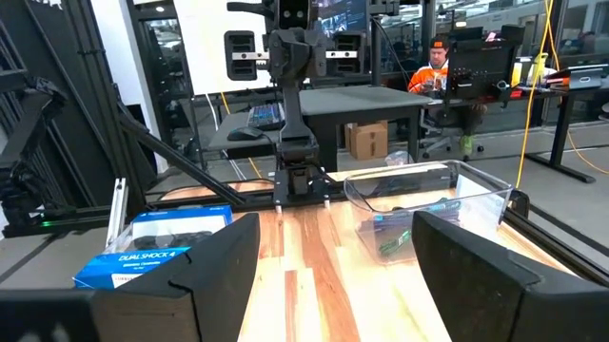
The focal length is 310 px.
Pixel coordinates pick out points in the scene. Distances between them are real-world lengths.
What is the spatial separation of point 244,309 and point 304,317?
1.106 ft

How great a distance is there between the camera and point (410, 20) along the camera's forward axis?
3368 mm

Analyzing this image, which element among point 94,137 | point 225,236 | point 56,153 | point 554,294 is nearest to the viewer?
point 554,294

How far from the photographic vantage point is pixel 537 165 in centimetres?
281.0

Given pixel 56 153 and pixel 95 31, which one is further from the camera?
pixel 56 153

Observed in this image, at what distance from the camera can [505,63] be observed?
6.768ft

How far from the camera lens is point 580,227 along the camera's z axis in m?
1.865

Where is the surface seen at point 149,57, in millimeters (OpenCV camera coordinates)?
(-1717, -1201, 3259)

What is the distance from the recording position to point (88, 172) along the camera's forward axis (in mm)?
2454

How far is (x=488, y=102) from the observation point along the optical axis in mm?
2140

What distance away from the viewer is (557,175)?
257.7cm

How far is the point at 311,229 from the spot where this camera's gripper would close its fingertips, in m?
0.491

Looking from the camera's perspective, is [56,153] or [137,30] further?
[137,30]

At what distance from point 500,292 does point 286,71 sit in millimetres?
391

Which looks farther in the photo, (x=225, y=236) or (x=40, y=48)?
(x=40, y=48)

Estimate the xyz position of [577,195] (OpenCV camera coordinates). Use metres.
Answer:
(1.935, 0.183, 2.224)

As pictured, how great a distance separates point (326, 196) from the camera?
2.235 feet

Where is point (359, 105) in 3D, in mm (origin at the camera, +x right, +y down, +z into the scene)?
(165, -221, 1061)

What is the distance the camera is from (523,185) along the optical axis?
2446 millimetres

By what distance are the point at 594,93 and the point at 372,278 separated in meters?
2.752

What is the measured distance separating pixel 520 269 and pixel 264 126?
104.4cm

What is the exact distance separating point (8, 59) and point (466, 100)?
121.14 inches

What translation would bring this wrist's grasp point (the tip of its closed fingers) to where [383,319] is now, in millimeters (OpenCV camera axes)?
(79, 166, 270)

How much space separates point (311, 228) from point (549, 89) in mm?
2505

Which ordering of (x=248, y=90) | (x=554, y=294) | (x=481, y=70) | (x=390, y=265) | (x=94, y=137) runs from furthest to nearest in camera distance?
(x=248, y=90) → (x=94, y=137) → (x=481, y=70) → (x=390, y=265) → (x=554, y=294)

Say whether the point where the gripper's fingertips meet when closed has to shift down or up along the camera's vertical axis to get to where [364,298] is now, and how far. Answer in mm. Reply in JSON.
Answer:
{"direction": "down", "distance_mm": 155}

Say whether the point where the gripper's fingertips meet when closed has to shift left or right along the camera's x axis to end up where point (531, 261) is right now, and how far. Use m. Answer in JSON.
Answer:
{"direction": "right", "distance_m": 0.039}
